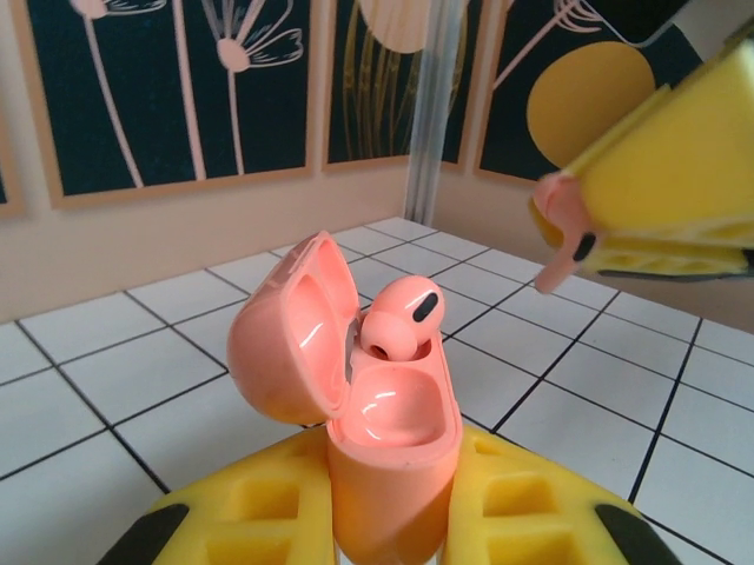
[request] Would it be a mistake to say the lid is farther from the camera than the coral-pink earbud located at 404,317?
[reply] Yes.
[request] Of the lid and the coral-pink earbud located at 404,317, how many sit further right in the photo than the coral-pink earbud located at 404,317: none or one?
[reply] None.
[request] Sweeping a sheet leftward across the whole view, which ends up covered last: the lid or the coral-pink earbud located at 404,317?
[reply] The lid.
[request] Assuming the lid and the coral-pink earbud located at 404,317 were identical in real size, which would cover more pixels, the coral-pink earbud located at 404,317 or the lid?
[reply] The lid.
